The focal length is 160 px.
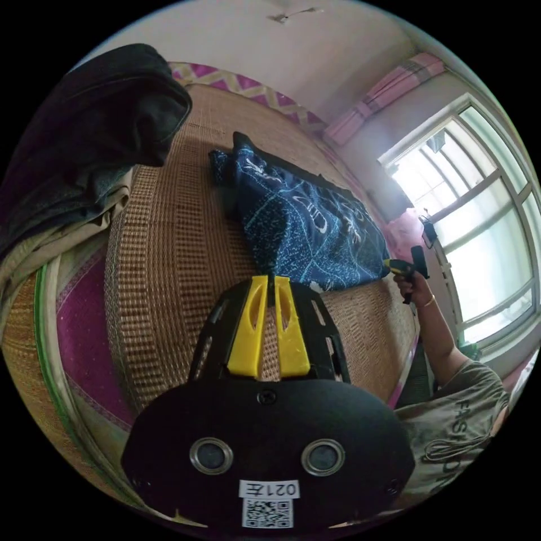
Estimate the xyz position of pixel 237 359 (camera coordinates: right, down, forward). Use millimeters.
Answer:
(-16, 37, 65)

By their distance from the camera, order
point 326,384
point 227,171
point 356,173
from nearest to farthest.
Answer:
point 326,384 → point 227,171 → point 356,173

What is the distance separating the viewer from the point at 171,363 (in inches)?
4.77

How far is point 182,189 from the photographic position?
0.646ft

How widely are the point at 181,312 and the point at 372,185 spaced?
72.12 inches

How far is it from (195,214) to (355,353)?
0.363 m

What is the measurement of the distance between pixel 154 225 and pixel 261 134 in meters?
0.597

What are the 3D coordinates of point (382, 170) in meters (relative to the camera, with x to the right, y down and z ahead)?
(1.100, -1.067, 1.175)

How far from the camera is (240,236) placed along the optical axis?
226 millimetres

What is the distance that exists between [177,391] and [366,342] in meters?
0.367

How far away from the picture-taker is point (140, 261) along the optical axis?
0.135m

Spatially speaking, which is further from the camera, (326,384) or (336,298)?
(336,298)

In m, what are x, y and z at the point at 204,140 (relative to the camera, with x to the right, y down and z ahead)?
(-0.164, -0.319, 0.273)

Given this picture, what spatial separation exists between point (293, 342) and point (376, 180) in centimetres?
184.8

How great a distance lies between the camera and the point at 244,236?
23.0cm

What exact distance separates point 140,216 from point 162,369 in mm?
174

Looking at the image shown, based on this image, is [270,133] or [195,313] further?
[270,133]

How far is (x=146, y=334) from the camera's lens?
11.7 centimetres

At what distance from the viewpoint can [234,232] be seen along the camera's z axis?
22.3cm

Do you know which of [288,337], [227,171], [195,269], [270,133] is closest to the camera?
[288,337]

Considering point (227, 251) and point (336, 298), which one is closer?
point (227, 251)

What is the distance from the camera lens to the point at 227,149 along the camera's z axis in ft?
0.996

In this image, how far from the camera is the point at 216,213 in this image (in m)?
0.217
